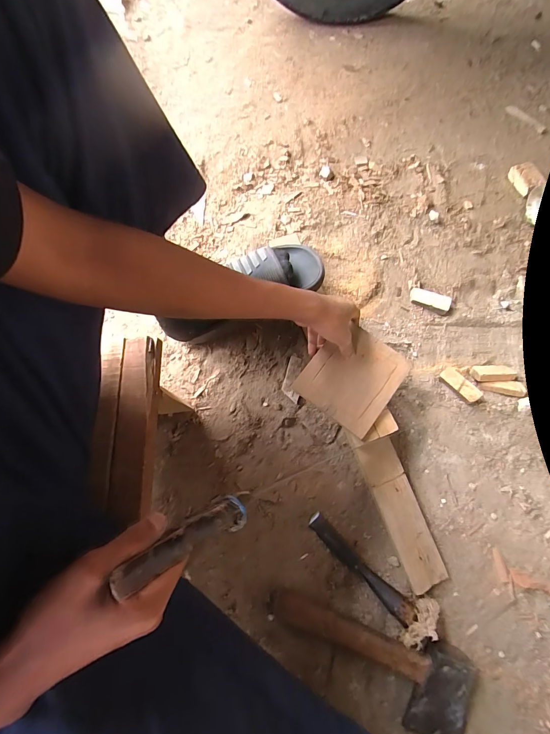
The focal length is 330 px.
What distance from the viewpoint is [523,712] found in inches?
16.84

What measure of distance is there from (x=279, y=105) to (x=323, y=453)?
80.2cm

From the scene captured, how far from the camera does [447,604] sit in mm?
472

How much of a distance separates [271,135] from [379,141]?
0.812 ft

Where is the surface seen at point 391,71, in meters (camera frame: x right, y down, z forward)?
(0.290, -0.725, 0.811)

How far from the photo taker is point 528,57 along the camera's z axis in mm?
801

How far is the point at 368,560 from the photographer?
49.8 cm

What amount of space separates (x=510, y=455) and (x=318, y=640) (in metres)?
0.401

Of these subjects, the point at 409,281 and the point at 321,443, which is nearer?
the point at 321,443

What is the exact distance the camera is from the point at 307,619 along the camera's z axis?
1.509 feet

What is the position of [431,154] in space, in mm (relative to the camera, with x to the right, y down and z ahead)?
(345, -466, 723)

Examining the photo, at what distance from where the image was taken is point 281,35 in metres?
0.872

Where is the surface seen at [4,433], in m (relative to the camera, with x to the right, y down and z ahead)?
(-0.220, 0.055, 0.278)

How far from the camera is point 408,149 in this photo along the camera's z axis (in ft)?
2.405

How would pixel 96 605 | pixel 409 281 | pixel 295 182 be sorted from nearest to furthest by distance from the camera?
pixel 96 605
pixel 409 281
pixel 295 182

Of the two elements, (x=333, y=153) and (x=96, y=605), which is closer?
(x=96, y=605)

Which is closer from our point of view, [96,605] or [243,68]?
[96,605]

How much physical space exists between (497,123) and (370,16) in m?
0.475

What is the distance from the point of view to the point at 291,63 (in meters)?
0.838

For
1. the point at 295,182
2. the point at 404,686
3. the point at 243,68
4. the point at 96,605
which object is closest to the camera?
the point at 96,605

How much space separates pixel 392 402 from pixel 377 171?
0.514m

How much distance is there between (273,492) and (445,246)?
563 mm

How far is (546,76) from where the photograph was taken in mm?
771
